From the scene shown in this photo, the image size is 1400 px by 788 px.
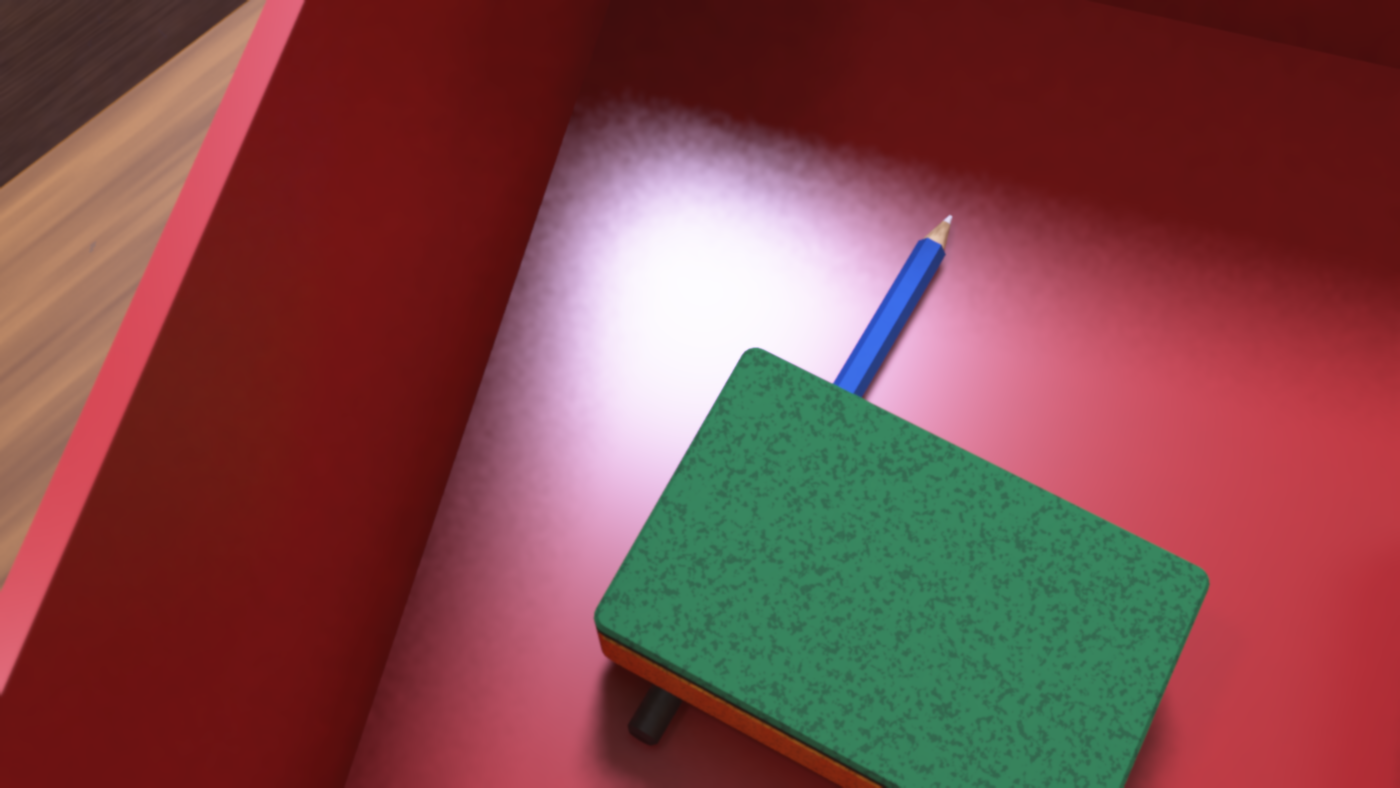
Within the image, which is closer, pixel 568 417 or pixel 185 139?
pixel 568 417

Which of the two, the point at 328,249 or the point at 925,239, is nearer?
the point at 328,249

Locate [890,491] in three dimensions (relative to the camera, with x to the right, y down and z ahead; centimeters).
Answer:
(3.8, 2.0, 30.8)

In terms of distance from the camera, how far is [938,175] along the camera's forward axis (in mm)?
385

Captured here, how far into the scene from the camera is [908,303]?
1.193 ft

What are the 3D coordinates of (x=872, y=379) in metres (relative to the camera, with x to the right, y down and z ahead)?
(0.041, -0.003, 0.363)

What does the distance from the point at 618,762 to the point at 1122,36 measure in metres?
0.230

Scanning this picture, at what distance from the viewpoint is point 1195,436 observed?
1.178ft

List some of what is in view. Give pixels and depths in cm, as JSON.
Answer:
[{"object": "sponge", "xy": [894, 599], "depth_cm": 30.0}]

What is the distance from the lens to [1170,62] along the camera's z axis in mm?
401

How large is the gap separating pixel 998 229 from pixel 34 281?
236 mm

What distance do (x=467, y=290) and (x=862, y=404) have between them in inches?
3.42

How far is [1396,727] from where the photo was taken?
333 mm

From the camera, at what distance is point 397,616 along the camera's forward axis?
1.090 feet

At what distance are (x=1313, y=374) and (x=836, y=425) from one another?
0.131 meters

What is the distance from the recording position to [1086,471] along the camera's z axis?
35.5 centimetres

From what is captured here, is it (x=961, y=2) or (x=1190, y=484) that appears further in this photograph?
(x=961, y=2)

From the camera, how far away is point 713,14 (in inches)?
15.87
